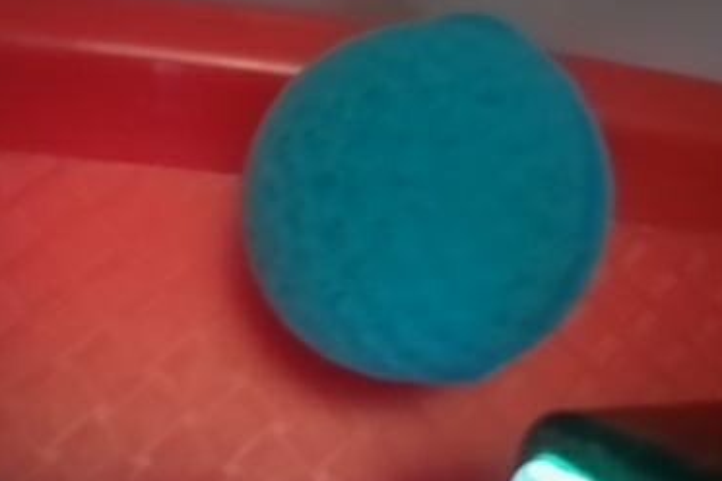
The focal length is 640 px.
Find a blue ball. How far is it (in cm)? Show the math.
Position in the image: (429, 198)
Endpoints: (323, 59), (532, 346)
Apparent size = √((532 - 323)² + (346 - 59)²) = 355 px
Real size ≈ 3.5 cm
Depth = focal length · real size / apparent size = 640 · 3.5 / 355 = 6.3 cm
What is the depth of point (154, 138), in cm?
8.9
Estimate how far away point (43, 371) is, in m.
0.083
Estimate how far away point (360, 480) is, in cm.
8.3
